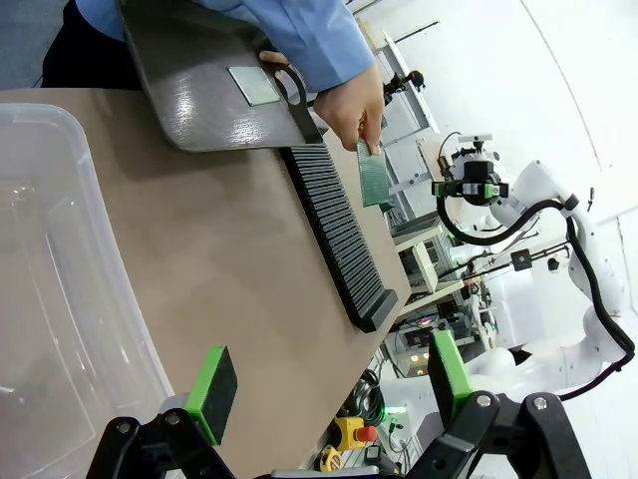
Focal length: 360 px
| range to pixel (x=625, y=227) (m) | 2.92 |
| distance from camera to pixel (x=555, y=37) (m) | 2.79 |
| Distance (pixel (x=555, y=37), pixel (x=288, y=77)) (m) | 3.81 |
